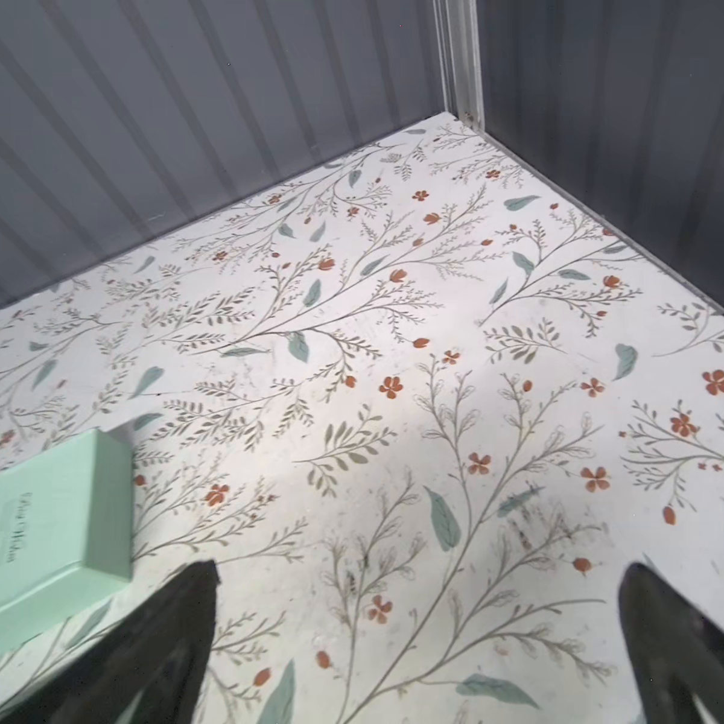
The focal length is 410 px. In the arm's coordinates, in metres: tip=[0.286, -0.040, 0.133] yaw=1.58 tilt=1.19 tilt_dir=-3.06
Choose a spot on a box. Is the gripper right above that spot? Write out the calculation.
Box: pixel (34, 554)
Spot straight below the gripper: (473, 658)
Offset right in the picture: about -0.226 m
Offset up in the picture: about 0.041 m
Picture right, in the arm's axes = (cos(yaw), sin(yaw)) = (cos(1.58), sin(1.58)) = (-0.009, 1.000)
Picture up, in the arm's axes = (-sin(yaw), cos(yaw)) = (-1.000, -0.009)
Move = offset right * picture right + offset up * picture up = -0.226 * (-0.009, 1.000) + 0.041 * (-1.000, -0.009) = (-0.039, -0.226) m
Target = tip + move = (0.286, -0.040) + (-0.039, -0.226) = (0.247, -0.266) m
Length of the move = sqrt((-0.039)^2 + (-0.226)^2) = 0.229 m
Lined up (within 0.02 m)? 0.229 >= 0.02, so no
